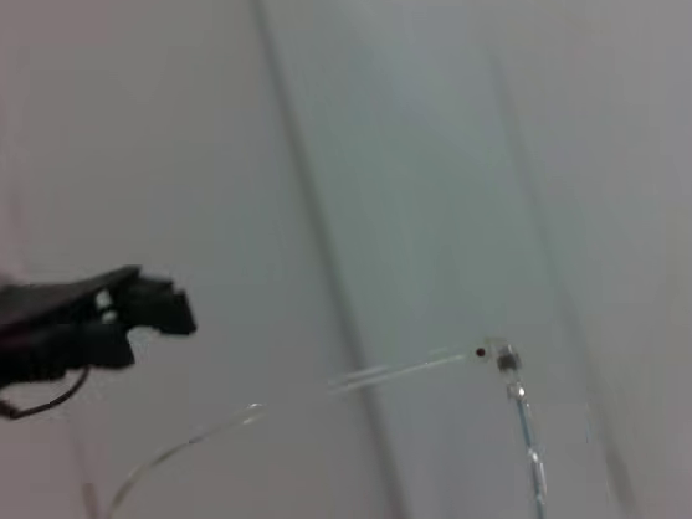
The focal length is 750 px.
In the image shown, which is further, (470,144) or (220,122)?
(220,122)

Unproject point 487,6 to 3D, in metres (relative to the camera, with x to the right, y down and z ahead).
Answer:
(0.116, -0.207, 0.619)

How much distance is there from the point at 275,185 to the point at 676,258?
1.865 ft

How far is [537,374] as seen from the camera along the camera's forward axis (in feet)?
2.096

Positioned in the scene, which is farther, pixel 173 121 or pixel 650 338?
pixel 173 121

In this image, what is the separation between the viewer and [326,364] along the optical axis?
97.3 centimetres

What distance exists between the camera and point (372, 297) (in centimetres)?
84.7

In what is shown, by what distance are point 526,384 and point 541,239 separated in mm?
133

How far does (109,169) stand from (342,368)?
1.217 feet

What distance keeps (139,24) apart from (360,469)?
616 millimetres

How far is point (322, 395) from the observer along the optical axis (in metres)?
0.967

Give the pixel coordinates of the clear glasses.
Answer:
(502,359)

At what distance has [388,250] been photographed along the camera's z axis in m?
0.802

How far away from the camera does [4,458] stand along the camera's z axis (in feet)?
2.669

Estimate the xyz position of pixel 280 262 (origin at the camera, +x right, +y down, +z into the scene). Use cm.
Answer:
(-8.5, 0.4, 96.7)

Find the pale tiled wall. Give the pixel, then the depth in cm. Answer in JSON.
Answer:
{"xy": [447, 153], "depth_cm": 69.0}

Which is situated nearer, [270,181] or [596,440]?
[596,440]

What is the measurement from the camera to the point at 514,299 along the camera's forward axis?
0.647 meters

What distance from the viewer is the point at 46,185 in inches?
33.34
